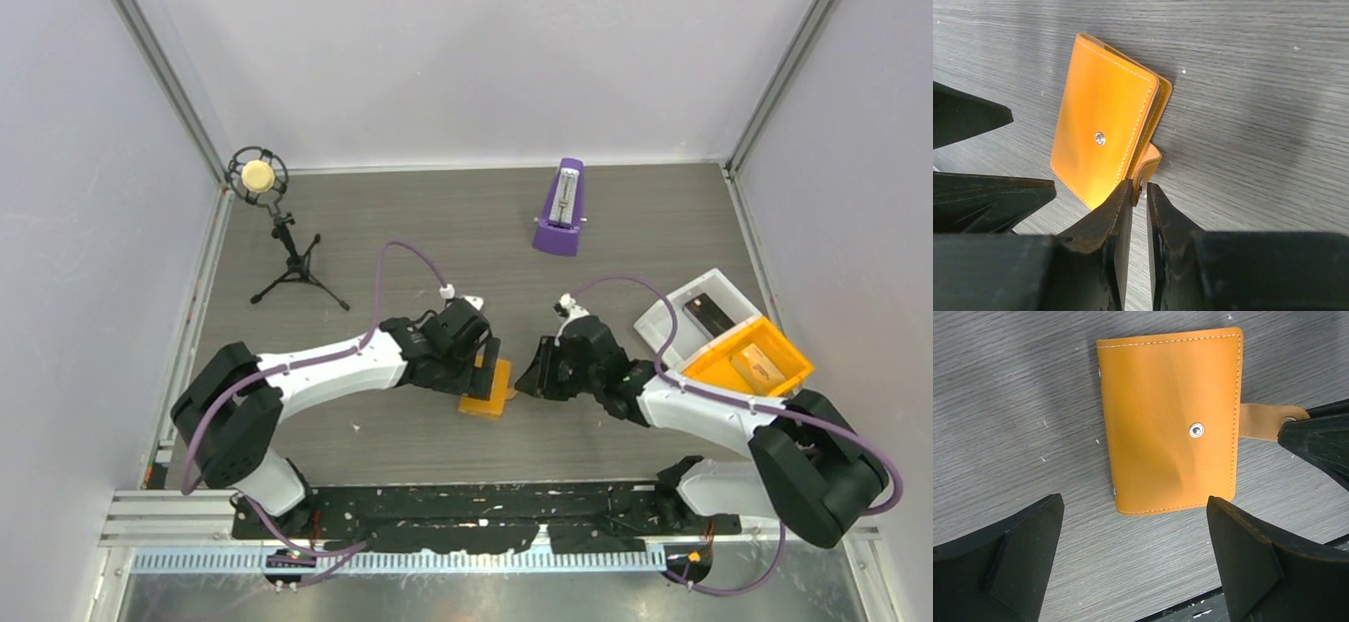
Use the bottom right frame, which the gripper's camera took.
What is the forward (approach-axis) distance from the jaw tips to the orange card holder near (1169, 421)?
0.037 metres.
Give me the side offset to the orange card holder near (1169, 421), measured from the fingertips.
0.020 metres to the right.
